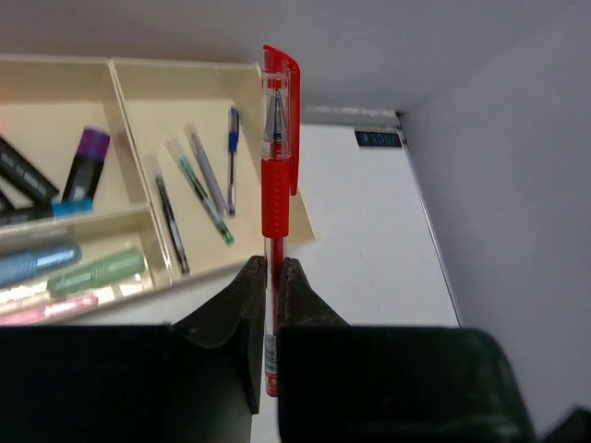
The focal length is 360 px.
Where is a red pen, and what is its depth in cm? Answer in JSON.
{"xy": [282, 78], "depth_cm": 11.5}
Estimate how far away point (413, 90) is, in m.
0.629
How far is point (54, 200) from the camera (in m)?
0.352
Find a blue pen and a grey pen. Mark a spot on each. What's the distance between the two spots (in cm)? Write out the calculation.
Blue pen: pixel (21, 267), depth ≈ 31.4 cm
Grey pen: pixel (196, 143), depth ≈ 44.4 cm
Gap in the image plane ≈ 18.3 cm
Depth gap = 44.4 - 31.4 = 13.0 cm
Distance = √(gap in the image plane² + depth gap²) = √(18.3² + 13.0²) = 22.4 cm
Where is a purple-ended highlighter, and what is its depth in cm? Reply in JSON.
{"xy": [90, 152], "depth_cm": 36.7}
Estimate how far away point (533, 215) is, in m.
0.549
